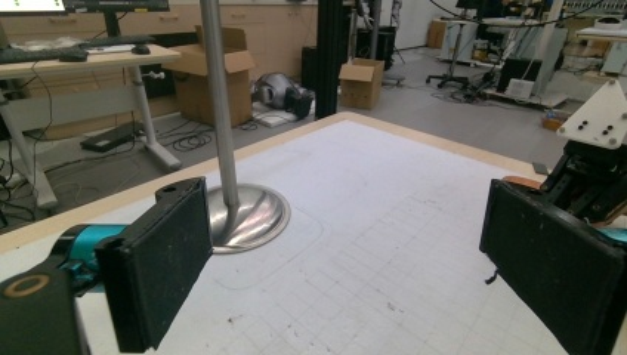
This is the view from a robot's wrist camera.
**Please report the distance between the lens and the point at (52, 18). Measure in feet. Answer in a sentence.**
The point at (52, 18) appears at a camera distance of 6.1 feet.

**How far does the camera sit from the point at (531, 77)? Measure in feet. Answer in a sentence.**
Seen from the camera, the point at (531, 77) lies at a depth of 9.6 feet.

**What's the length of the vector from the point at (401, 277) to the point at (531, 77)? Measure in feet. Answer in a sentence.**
The point at (401, 277) and the point at (531, 77) sit about 11.1 feet from each other.

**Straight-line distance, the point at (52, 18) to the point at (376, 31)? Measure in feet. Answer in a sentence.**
A straight line from the point at (52, 18) to the point at (376, 31) would be 9.1 feet long.

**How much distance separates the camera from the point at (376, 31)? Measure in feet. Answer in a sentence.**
The z-distance from the camera to the point at (376, 31) is 11.3 feet.

